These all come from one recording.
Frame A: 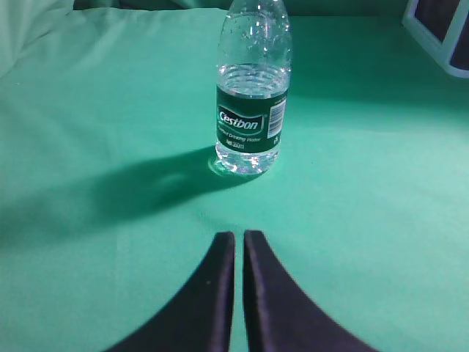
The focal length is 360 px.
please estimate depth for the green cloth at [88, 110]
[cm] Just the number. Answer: 41.9
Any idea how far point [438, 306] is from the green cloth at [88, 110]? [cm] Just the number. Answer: 38.5
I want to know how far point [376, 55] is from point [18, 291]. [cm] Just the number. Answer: 54.0
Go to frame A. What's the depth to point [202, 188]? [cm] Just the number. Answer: 32.5
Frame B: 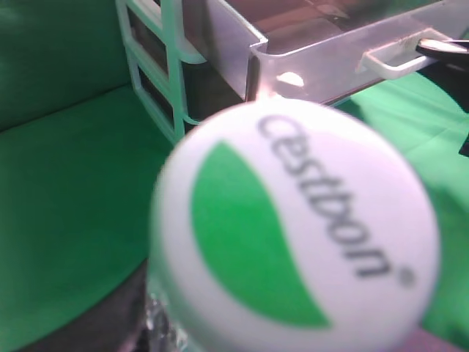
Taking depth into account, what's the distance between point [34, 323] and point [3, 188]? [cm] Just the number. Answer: 21.2
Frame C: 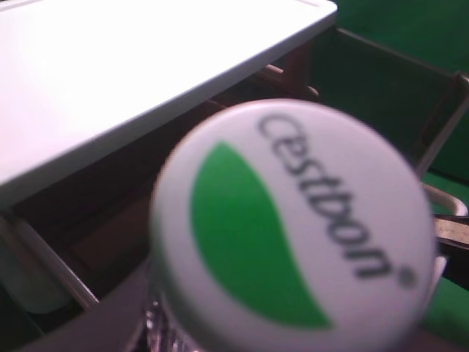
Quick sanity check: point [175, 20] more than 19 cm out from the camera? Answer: yep
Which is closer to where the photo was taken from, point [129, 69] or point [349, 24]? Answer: point [129, 69]
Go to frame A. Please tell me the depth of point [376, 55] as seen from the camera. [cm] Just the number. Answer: 55.7
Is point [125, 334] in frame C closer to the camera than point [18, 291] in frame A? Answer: yep
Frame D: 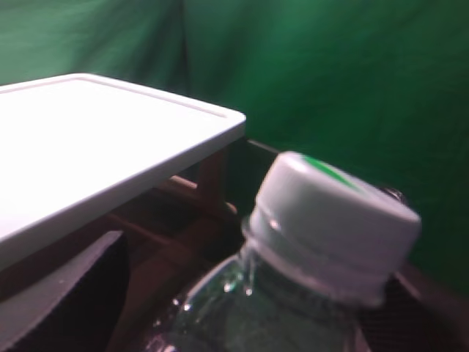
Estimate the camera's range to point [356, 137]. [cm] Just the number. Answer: 47.2
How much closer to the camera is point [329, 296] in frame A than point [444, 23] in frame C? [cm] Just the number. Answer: 21.8
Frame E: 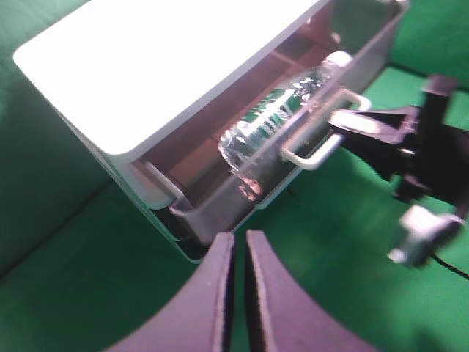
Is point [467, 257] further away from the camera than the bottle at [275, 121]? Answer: yep
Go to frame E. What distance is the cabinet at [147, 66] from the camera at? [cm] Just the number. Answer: 38.1
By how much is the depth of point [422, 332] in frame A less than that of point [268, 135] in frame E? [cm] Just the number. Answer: 14.5
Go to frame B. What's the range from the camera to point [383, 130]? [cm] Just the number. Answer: 62.0
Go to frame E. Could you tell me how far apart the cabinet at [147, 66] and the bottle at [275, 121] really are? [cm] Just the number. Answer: 14.6
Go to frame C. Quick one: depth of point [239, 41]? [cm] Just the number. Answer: 29.7
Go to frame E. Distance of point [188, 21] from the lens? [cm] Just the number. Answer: 41.4
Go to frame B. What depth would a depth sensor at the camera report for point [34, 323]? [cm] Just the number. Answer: 39.9
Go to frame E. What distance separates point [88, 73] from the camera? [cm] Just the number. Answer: 38.9
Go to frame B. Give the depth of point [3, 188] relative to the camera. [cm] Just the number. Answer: 51.5
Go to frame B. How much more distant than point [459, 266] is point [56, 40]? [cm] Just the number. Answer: 7.9
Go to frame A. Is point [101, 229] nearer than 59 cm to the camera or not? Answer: yep
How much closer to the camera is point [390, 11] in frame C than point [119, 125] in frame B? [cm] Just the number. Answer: 10.9
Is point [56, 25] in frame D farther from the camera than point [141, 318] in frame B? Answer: yep
